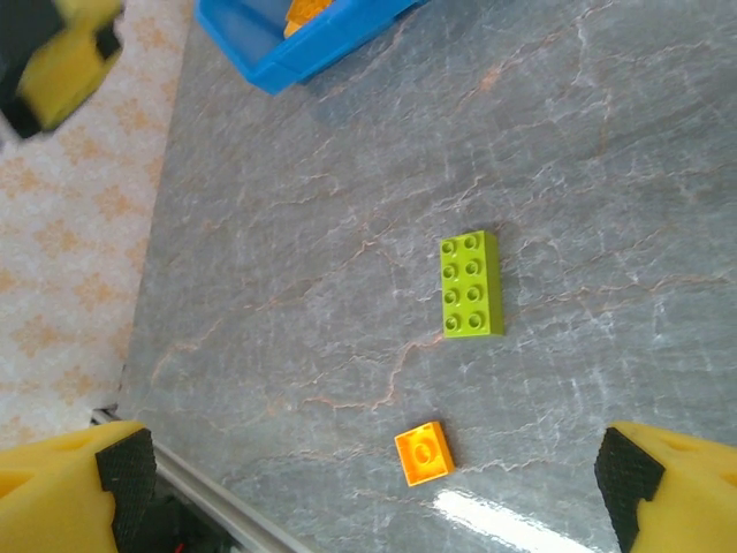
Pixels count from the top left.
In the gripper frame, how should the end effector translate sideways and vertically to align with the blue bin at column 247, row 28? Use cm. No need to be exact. Aligning the claw with the blue bin at column 247, row 28 in the gripper's own frame takes 12 cm to the left and 10 cm up.
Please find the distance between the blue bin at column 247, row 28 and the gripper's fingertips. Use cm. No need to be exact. The gap between the jaw tips and the blue bin at column 247, row 28 is about 45 cm.
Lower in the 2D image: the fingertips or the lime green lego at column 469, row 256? In the 2D image, the fingertips appear lower than the lime green lego at column 469, row 256.
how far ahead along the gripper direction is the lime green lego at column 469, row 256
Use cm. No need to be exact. The fingertips would come level with the lime green lego at column 469, row 256 after a forward move of 19 cm.
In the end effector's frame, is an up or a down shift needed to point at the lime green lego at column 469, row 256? In the gripper's frame, pointing straight at the lime green lego at column 469, row 256 requires the gripper to move down.
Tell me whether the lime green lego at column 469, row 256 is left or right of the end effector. The lime green lego at column 469, row 256 lies to the gripper's right.
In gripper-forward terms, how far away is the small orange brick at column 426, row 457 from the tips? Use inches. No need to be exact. Moving straight along its axis, the tool tip reaches the level of the small orange brick at column 426, row 457 after 5 in.
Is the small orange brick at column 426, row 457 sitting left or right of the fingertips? For alignment with the small orange brick at column 426, row 457, the direction of travel is right.
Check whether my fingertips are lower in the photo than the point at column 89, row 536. No.
